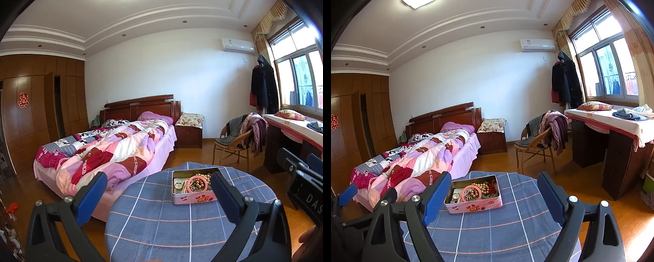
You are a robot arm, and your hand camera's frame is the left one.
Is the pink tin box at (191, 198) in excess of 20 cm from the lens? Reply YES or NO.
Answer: YES.
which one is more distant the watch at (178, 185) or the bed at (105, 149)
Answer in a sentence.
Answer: Of the watch at (178, 185) and the bed at (105, 149), the one farther from the camera is the bed.
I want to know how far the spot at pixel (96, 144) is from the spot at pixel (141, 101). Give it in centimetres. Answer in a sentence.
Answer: The straight-line distance between the spot at pixel (96, 144) and the spot at pixel (141, 101) is 175 cm.
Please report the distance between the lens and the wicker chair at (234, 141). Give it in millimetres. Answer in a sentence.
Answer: From where the picture was taken, the wicker chair at (234, 141) is about 1094 mm away.
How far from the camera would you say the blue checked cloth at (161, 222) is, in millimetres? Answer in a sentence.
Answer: The estimated depth of the blue checked cloth at (161, 222) from the camera is 297 mm.
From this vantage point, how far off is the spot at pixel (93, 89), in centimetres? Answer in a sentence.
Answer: Measured from the camera, the spot at pixel (93, 89) is 306 cm away.
